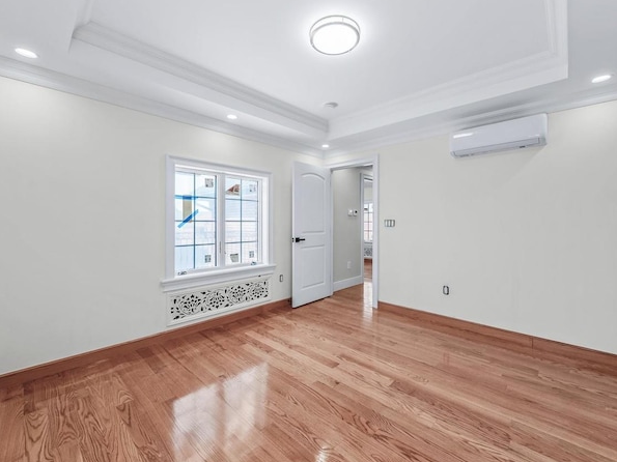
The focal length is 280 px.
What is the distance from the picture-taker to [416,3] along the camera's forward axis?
174cm

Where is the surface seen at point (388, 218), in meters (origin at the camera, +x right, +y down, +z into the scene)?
(1.12, -0.19, 3.92)

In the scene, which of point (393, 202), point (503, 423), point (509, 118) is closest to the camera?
point (503, 423)

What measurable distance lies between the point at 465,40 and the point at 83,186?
3.33m

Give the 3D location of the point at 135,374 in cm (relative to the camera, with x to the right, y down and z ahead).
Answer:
(-140, 116, 235)

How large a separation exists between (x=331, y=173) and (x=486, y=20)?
2.95 m

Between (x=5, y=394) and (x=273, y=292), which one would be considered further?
(x=273, y=292)

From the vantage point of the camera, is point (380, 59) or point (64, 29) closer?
point (64, 29)

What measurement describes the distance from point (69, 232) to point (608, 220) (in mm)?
4644

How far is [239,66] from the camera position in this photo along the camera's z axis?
2.52 meters

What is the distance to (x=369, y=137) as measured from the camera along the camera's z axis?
3.88m

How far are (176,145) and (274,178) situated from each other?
134 centimetres

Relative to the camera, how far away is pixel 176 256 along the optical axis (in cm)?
315

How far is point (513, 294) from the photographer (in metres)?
2.93

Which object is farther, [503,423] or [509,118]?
[509,118]

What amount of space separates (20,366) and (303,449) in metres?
2.27

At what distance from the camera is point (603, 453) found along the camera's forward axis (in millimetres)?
1525

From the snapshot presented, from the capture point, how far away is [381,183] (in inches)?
156

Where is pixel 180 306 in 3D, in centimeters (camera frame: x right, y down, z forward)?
(-137, 80, 309)

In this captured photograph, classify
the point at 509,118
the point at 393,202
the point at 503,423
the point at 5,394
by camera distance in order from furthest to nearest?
the point at 393,202, the point at 509,118, the point at 5,394, the point at 503,423

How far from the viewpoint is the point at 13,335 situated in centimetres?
221

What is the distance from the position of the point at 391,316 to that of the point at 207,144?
10.4 ft

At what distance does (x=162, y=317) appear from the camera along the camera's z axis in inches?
116
